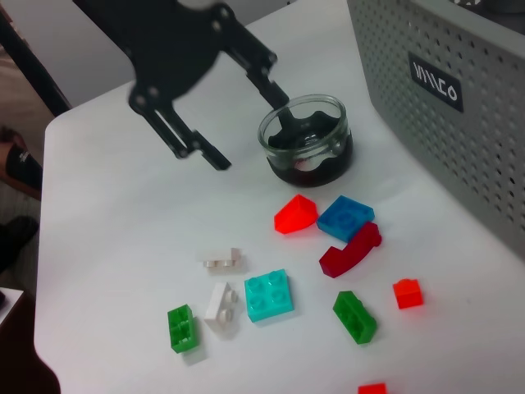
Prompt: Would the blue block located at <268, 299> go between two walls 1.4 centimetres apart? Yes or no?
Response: No.

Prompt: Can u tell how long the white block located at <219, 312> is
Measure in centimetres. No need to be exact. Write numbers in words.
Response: Three centimetres.

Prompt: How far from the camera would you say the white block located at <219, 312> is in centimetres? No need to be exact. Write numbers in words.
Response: Thirty-five centimetres.

